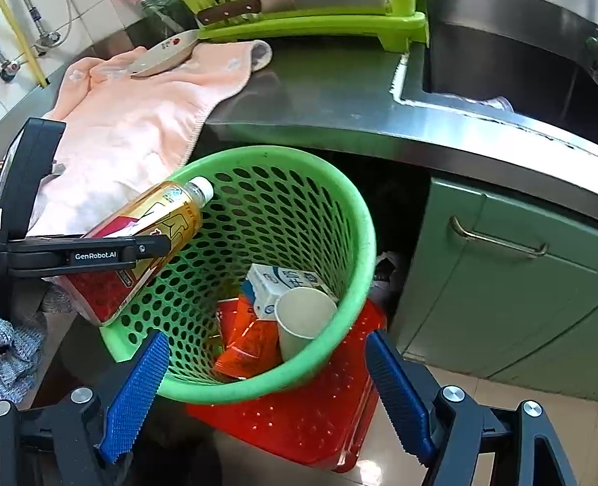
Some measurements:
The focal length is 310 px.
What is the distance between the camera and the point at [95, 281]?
185 mm.
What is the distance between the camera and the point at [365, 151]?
295 mm.
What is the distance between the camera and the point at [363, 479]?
653 mm.
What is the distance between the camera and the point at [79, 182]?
316 mm.
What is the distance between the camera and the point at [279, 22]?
380 mm.
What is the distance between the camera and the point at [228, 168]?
346 mm.
